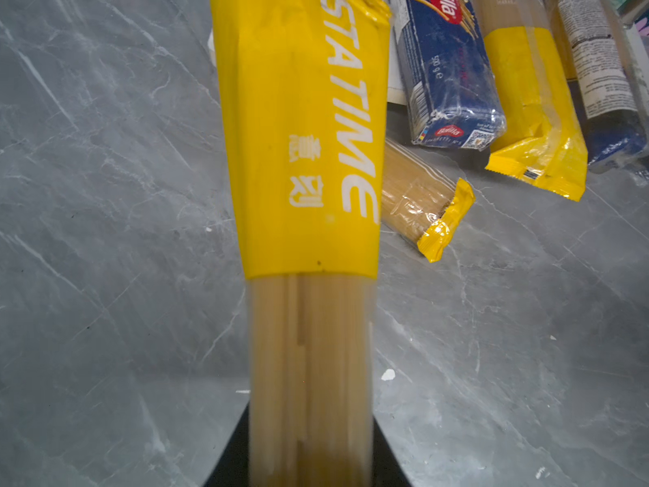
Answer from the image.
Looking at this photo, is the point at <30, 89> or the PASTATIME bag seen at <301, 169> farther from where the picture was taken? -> point at <30, 89>
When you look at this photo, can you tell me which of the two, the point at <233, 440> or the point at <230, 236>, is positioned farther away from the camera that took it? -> point at <230, 236>
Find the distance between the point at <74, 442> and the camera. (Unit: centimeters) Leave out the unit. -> 19.5
